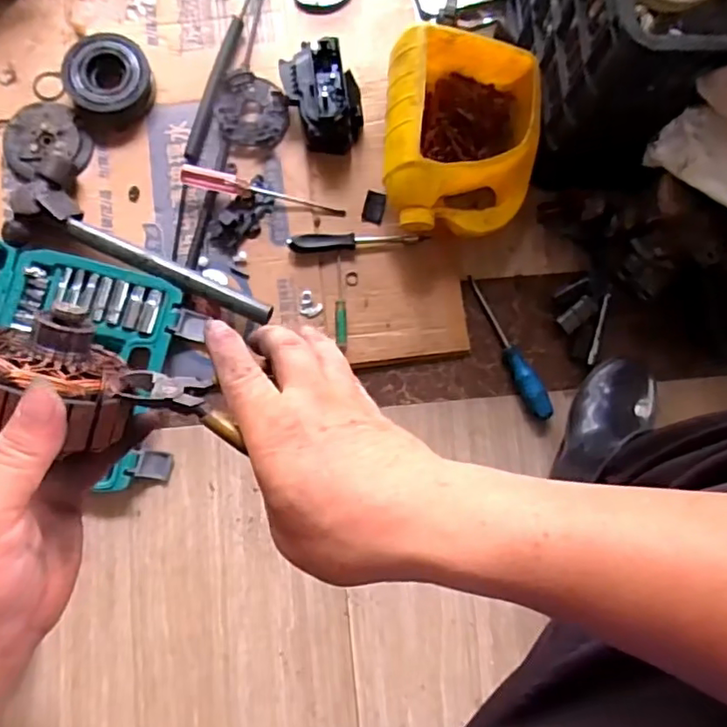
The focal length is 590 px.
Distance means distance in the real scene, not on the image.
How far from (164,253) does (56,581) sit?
54.1cm

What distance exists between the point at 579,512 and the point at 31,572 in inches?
8.45

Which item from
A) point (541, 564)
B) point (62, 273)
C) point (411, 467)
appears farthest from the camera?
point (62, 273)

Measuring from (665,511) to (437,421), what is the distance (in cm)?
51.9

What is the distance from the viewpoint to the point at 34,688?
0.654m

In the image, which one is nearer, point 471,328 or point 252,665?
point 252,665

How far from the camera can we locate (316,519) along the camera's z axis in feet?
0.785

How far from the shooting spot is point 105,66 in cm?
74.4

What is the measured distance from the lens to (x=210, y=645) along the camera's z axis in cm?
67.5

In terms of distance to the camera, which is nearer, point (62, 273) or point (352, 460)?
point (352, 460)

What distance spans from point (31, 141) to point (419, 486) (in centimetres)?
75.1

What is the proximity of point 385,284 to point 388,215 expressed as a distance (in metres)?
0.088

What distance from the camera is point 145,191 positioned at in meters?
0.757

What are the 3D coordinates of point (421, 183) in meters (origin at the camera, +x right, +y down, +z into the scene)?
(0.065, -0.203, 0.665)

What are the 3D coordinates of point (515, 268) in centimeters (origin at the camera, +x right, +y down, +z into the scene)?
(19.8, -12.4, 77.3)

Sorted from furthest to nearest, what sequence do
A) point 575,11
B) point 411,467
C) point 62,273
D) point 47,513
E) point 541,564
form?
point 62,273 → point 575,11 → point 47,513 → point 411,467 → point 541,564

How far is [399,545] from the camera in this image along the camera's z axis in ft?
0.754

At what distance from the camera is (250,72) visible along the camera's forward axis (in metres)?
0.755

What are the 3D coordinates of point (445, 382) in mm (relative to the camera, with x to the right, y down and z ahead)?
(102, 23, 740)

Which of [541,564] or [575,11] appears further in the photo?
[575,11]

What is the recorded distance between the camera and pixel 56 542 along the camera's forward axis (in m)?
0.277

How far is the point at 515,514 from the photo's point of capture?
0.221m

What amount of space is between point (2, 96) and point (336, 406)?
2.512 ft
